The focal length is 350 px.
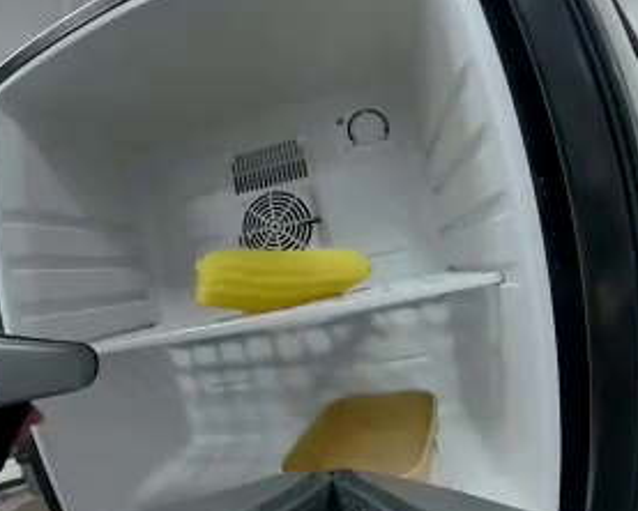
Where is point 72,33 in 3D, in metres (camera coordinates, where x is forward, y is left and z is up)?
(0.225, 0.195, 0.180)

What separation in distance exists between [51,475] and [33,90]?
33.4 centimetres

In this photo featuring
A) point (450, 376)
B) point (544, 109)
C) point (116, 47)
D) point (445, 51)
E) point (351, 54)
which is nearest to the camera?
point (544, 109)

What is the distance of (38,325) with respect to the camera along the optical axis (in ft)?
0.834

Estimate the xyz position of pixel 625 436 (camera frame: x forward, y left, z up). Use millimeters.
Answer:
(120, -148, -84)

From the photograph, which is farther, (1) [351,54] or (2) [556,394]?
(1) [351,54]

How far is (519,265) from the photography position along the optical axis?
0.576ft

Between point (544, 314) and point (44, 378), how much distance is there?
0.252m

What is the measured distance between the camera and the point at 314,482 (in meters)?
0.093

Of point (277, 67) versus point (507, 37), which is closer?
point (507, 37)

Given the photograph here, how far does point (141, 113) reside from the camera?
1.135 feet

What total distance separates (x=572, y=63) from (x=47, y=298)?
1.330 ft

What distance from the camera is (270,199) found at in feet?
1.342

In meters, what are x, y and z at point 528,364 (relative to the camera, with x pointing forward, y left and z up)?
(0.176, -0.122, -0.062)

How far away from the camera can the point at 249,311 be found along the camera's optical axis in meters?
0.263

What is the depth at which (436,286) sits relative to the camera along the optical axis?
0.689ft

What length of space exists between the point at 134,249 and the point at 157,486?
278 mm

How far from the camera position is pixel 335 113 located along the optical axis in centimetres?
39.8

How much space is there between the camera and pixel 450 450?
286 mm

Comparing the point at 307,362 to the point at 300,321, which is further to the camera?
the point at 307,362

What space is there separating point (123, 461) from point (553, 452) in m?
0.378

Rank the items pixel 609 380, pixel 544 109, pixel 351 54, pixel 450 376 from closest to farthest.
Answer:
pixel 609 380 → pixel 544 109 → pixel 351 54 → pixel 450 376

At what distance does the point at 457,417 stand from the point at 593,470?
0.213 meters
